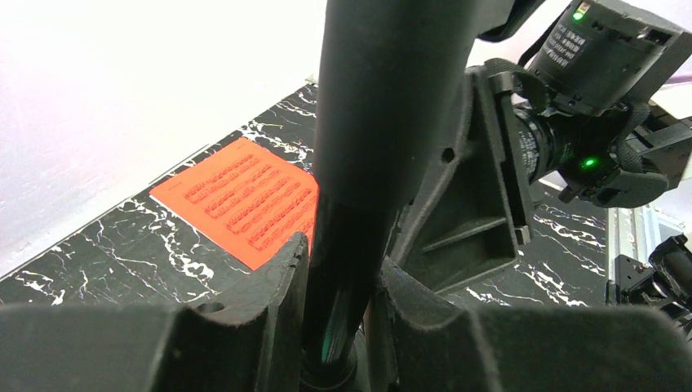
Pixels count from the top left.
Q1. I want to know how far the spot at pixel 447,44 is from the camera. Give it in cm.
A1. 6.0 centimetres.

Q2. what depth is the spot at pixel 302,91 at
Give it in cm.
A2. 85.1 centimetres.

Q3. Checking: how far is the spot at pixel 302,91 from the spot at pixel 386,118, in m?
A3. 0.827 metres.

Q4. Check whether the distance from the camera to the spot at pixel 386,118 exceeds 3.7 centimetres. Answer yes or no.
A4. Yes.

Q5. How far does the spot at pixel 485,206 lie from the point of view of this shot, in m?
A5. 0.179 metres.

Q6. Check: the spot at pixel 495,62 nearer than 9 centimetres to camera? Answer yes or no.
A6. No.

